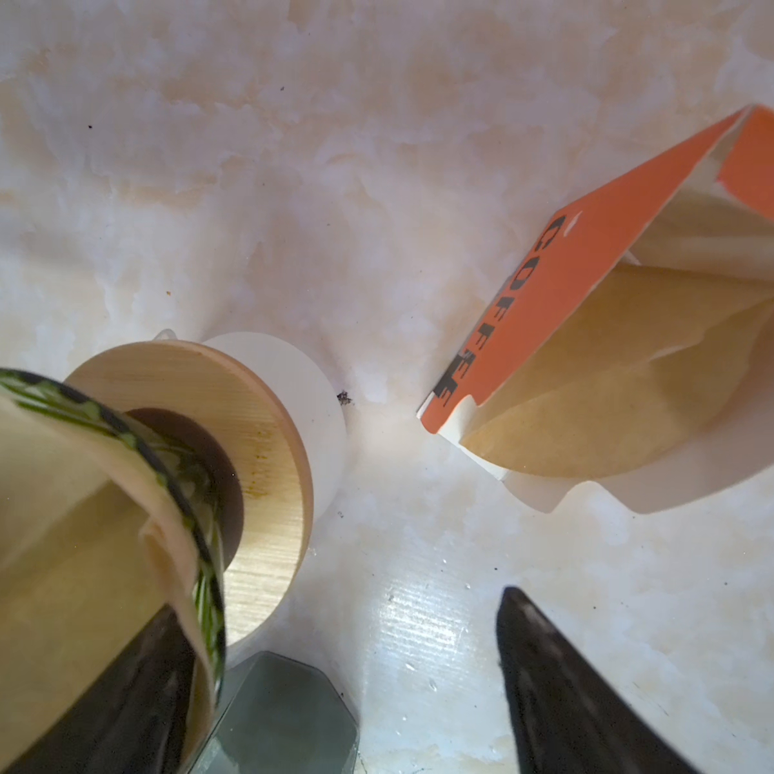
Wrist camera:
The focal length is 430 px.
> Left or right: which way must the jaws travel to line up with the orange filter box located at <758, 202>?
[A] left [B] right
[B] right
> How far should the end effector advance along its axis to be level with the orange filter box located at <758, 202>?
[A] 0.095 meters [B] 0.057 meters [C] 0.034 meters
[C] 0.034 meters
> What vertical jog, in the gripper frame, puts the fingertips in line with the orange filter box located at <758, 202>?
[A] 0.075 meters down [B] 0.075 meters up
[B] 0.075 meters up
